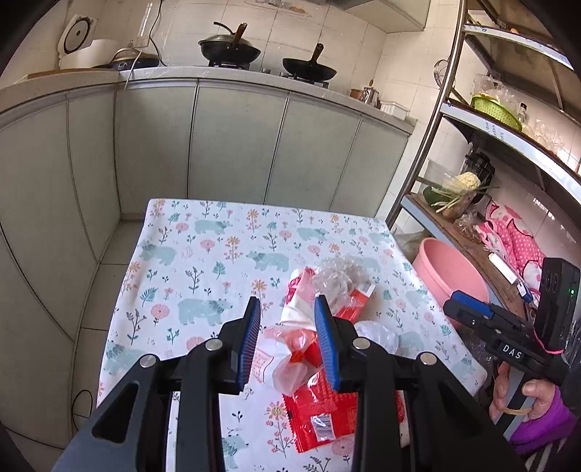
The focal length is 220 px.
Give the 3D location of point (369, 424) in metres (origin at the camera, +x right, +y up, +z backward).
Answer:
(0.021, -0.046, -0.042)

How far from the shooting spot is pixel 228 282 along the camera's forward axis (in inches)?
11.42

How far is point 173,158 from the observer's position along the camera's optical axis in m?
0.862

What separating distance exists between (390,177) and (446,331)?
3.927 feet

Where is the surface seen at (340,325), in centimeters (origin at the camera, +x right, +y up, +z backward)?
(2.3, -3.5, -9.4)

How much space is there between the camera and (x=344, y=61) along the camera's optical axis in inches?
46.39

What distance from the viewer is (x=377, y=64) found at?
3.984ft

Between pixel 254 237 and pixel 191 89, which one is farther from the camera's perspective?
pixel 191 89

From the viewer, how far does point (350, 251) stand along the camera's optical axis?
418 mm

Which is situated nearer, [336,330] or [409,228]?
[336,330]

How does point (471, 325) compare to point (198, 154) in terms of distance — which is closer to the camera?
point (471, 325)

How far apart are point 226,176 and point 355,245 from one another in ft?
2.603

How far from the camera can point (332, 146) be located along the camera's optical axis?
1.050 meters

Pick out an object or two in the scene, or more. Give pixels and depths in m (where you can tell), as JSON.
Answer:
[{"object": "flat red wrapper", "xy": [321, 411]}, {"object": "floral tablecloth", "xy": [203, 261], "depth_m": 0.306}, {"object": "metal shelf rack", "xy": [508, 138]}, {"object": "red-and-white bag", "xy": [294, 349]}]

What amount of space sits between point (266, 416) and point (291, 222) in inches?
13.49

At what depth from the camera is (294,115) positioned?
2.947 feet

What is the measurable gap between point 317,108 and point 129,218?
1.102 metres

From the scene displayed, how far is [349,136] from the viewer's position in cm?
103.4
